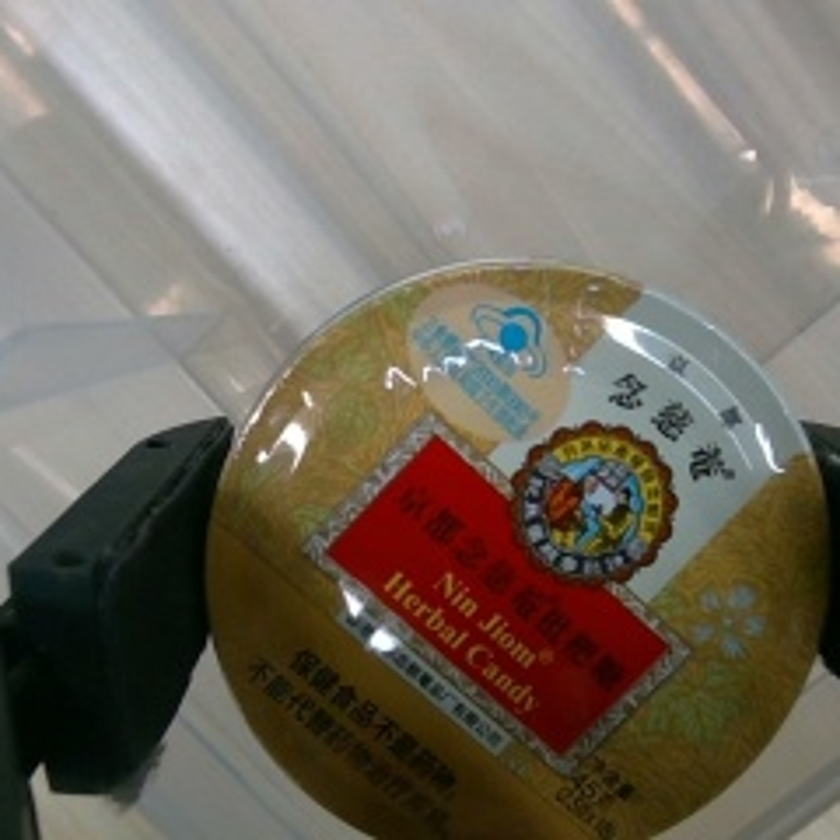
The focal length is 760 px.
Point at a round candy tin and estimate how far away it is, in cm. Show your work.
Pixel: (519, 530)
Edge pixels: (211, 549), (824, 549)
Size in pixels = 824 - 211 = 613 px
Physical size: about 6.0 cm
Distance from the camera = focal length * physical size / size in pixels = 760 * 6.0 / 613 = 7.4 cm
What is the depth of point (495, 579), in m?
0.071
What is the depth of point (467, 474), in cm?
7.0
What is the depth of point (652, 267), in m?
0.176
